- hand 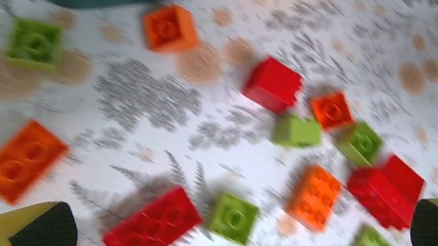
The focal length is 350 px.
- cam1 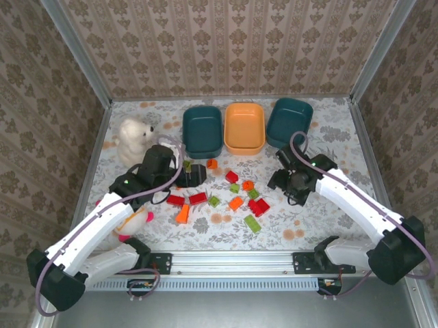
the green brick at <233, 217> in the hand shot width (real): 4 cm.
